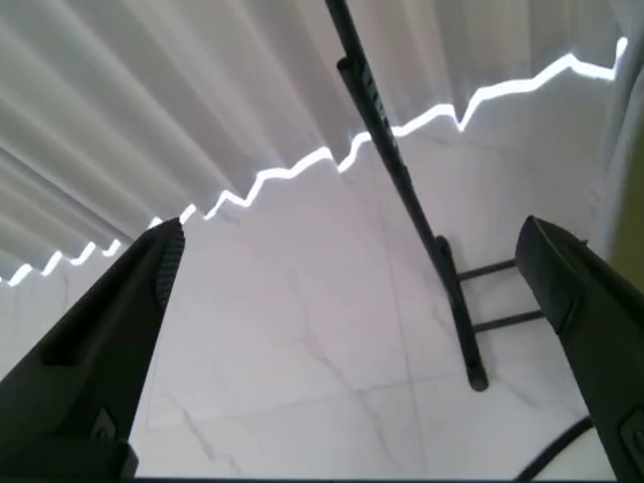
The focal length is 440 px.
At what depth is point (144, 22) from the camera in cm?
109.2

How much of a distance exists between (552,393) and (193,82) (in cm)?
120.6

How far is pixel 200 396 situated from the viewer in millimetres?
1243

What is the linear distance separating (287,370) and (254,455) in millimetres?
224

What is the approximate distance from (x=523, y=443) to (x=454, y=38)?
40.51 inches

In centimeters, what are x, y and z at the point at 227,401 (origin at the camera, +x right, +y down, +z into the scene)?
(-26.6, 44.8, 120.0)

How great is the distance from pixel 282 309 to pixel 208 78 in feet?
2.318

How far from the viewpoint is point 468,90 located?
135.0cm

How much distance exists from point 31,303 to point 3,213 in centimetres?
44.3

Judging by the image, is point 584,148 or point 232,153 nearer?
point 584,148

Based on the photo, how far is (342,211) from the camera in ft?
4.612

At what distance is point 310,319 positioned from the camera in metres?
1.236

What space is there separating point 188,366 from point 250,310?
0.834 ft

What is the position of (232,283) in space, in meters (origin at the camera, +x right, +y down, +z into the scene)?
(-0.297, 0.139, 1.424)

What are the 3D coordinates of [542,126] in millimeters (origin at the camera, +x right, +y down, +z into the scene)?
(642, -335, 1271)

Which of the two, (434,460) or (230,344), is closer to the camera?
(434,460)

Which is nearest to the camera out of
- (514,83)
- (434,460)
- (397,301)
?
(434,460)

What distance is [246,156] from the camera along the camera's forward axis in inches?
59.11

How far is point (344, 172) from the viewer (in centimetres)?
149.8

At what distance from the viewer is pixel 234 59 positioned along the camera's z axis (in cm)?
120.5

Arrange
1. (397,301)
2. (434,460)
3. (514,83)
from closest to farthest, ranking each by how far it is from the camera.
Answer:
(434,460) → (397,301) → (514,83)

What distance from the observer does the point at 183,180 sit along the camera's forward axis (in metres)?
1.533

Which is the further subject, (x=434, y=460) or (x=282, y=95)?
(x=282, y=95)
